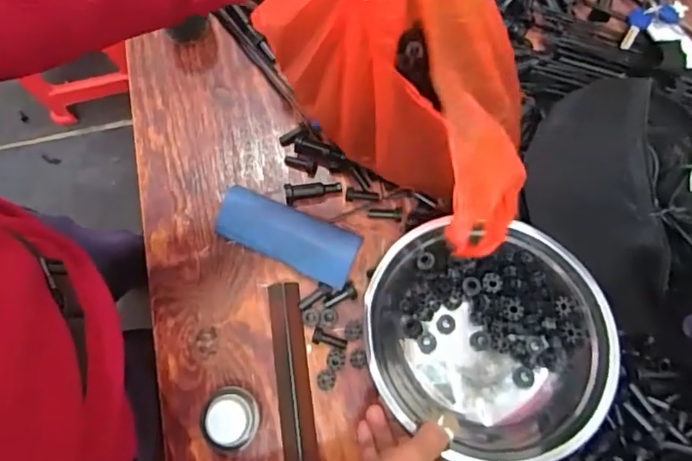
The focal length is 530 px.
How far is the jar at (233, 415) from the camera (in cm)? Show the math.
Edge pixels: (229, 386), (229, 453)
Physical span ≈ 6.8 cm
Span in the image = 453 - 386 = 67 px
Depth = focal length * physical span / span in the image = 530 * 6.8 / 67 = 53.8 cm
